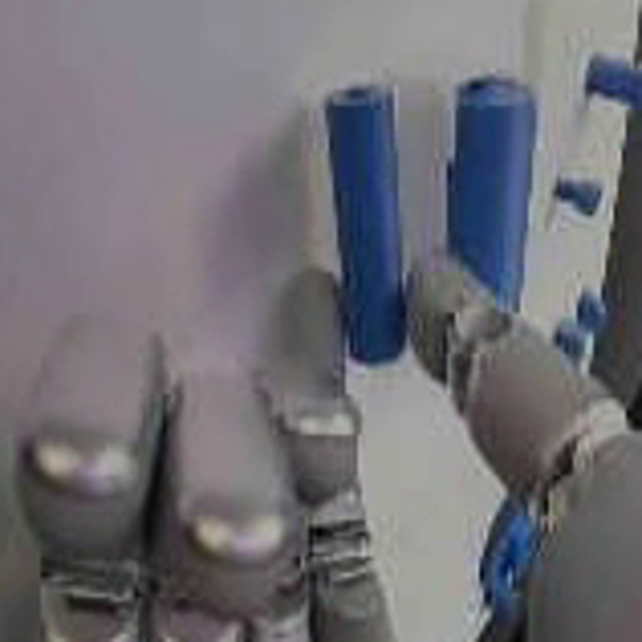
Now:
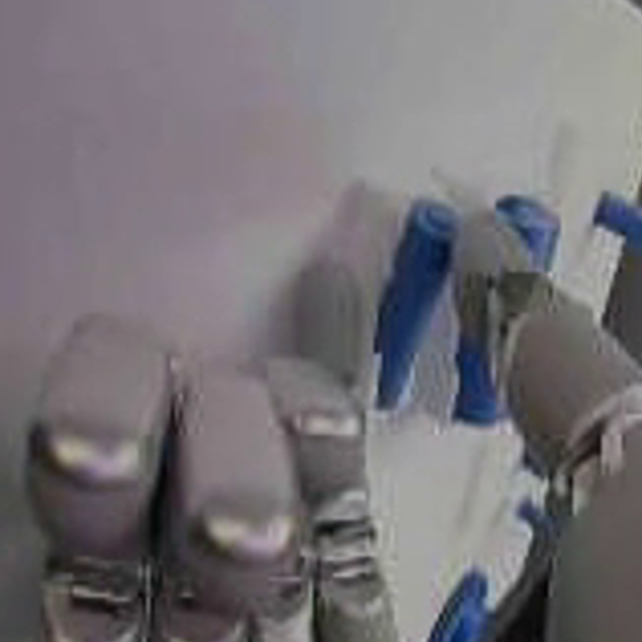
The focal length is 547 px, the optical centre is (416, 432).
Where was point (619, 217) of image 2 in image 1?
[617, 81]
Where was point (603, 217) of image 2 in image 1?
[597, 84]
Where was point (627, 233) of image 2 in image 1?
[632, 98]
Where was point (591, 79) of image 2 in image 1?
out of view
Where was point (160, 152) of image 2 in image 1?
[103, 125]
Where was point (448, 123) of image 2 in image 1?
[411, 19]
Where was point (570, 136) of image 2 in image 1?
[551, 6]
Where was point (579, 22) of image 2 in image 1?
out of view
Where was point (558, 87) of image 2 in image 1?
out of view
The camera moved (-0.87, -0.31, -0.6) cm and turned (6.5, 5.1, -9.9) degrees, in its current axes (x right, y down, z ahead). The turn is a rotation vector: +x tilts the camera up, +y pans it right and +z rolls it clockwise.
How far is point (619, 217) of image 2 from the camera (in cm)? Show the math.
Same point in image 1: (617, 81)
Lens distortion: too large to triangulate
Depth by eye ≈ 24.4 cm
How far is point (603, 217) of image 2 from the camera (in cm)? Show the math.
Same point in image 1: (597, 84)
Lens distortion: too large to triangulate
Depth by eye ≈ 25.0 cm
